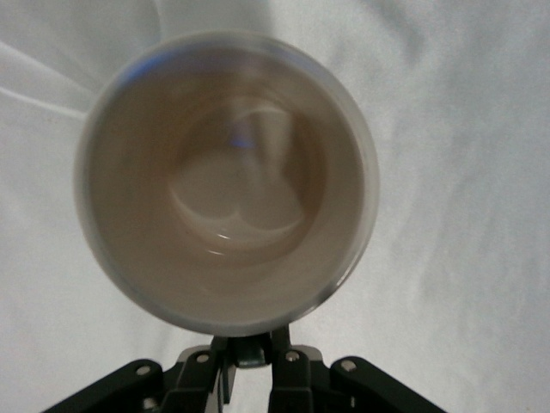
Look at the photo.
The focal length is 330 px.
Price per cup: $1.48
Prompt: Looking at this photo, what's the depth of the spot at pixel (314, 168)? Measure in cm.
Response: 18.4 centimeters.

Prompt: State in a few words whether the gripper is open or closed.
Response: Nearly closed

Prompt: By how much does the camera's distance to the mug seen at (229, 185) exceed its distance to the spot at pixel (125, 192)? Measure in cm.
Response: 5.7 centimeters.

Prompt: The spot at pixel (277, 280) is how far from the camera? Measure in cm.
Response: 14.1 centimeters.

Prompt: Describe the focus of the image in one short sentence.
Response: The image is somewhat soft and blurry.

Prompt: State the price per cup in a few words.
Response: $1.48 per cup

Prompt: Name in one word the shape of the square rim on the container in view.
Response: Round

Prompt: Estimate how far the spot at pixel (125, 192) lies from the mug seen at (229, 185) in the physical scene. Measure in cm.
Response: 6.6 centimeters.

